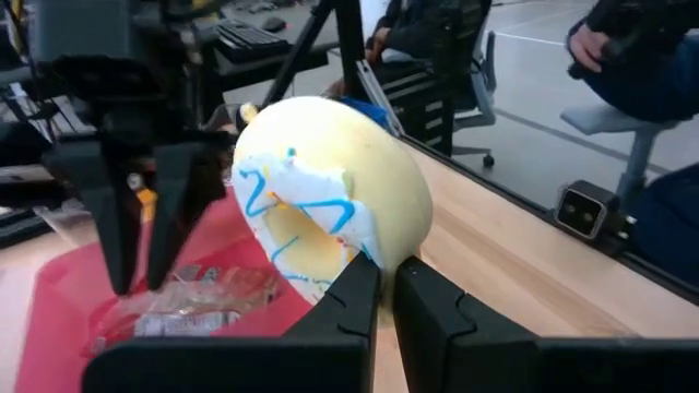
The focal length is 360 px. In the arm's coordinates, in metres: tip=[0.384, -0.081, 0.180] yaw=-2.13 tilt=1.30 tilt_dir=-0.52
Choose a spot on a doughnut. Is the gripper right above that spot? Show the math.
Doughnut: pixel (329, 183)
Spot straight below the gripper: (385, 261)
Offset right in the picture: about -0.012 m
Offset up in the picture: about -0.010 m, after correcting for the viewing angle (in raw pixels, the point is above the landing spot)
Picture right, in the arm's axes = (cos(yaw), sin(yaw)) = (cos(-2.13), sin(-2.13)) = (-0.531, -0.848)
Picture up, in the arm's axes = (-sin(yaw), cos(yaw)) = (0.848, -0.531)
Move = offset right * picture right + offset up * picture up = -0.012 * (-0.531, -0.848) + (-0.010) * (0.848, -0.531) = (-0.002, 0.015) m
New position = tip + move = (0.384, -0.081) + (-0.002, 0.015) = (0.382, -0.066) m
Length of the move = sqrt((-0.002)^2 + 0.015^2) = 0.015 m
Lined up (within 0.02 m)? 0.015 < 0.02, so yes
